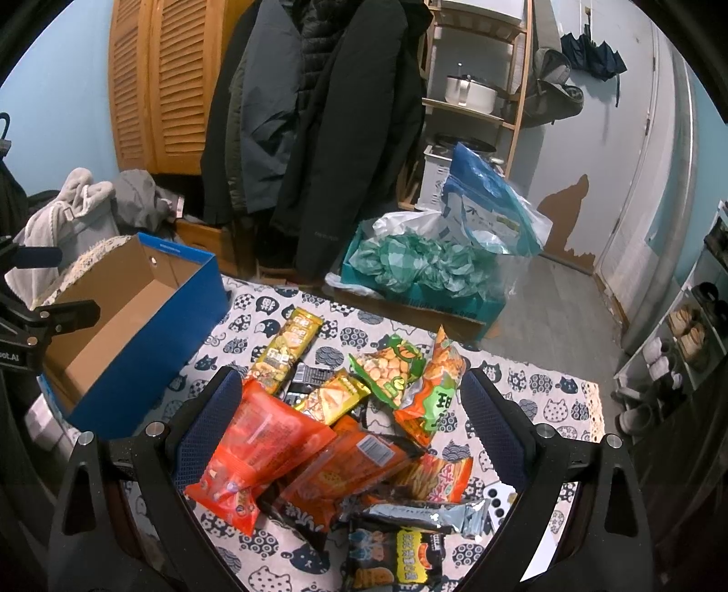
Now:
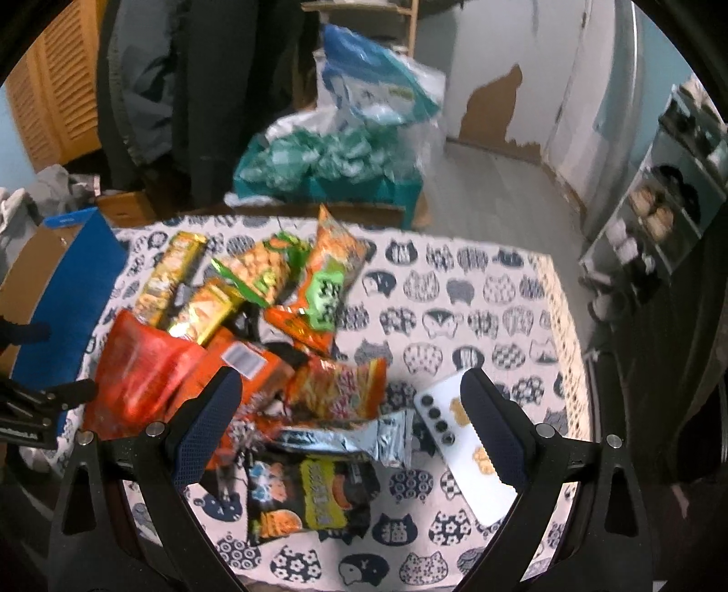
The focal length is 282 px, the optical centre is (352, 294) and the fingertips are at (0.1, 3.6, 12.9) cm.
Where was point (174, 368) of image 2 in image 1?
[303, 444]
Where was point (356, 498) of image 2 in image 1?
[435, 561]
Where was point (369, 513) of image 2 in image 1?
[441, 573]
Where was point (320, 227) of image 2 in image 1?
[438, 344]
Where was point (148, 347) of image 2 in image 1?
[280, 421]
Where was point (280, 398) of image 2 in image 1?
[390, 481]
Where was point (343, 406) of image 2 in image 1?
[439, 492]
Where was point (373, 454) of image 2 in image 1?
[457, 529]
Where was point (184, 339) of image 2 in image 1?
[314, 420]
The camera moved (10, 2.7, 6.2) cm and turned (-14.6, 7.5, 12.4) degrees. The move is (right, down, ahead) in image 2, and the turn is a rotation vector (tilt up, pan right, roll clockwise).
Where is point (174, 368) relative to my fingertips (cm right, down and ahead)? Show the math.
Same point in image 1: (303, 444)
Lens distortion: too large to triangulate
Depth ≈ 20.2 cm
Right of the camera ≈ -15.4 cm
Down from the camera ≈ 6.4 cm
From the fingertips = (right, down, depth) - fingertips = (-15.4, 6.4, 20.2) - (0.1, 3.6, 12.9) = (-15.5, 2.8, 7.3) cm
Would closing now pinch that exact spot? no
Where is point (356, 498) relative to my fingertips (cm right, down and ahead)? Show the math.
Same point in image 1: (435, 561)
Lens distortion: too large to triangulate
Depth ≈ 18.1 cm
Right of the camera ≈ 0.4 cm
Down from the camera ≈ 16.2 cm
From the fingertips = (right, down, depth) - fingertips = (0.4, 16.2, 18.1) - (0.1, 3.6, 12.9) = (0.3, 12.6, 5.2) cm
Would closing now pinch that exact spot? no
